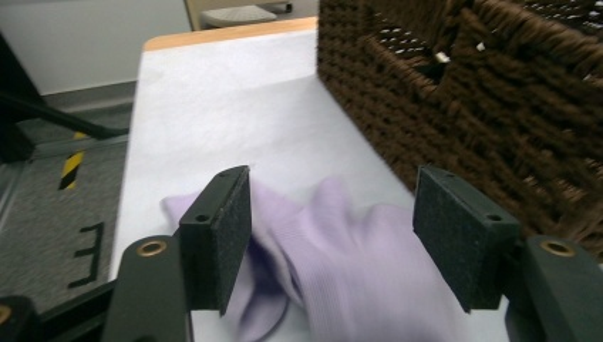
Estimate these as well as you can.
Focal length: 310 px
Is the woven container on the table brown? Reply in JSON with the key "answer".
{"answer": "yes"}
Tell me by how much the spot at column 22, row 163 is farther from the camera than the basket wall seen at column 499, row 93. No need to be exact. Spell it out.
One hundred two centimetres
Where along the depth axis is the point seen at column 370, row 278, counting from the camera? No need to be exact. Spell it out.
Seventeen centimetres
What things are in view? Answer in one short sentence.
A light purple cloth, a brown woven basket, a white-topped table, black gripper fingers and a grey floor with yellow-and-black tape are in view.
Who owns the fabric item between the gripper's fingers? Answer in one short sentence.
The photo doesn't show who owns it, so I can't tell.
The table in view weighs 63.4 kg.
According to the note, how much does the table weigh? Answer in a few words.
63.4 kg
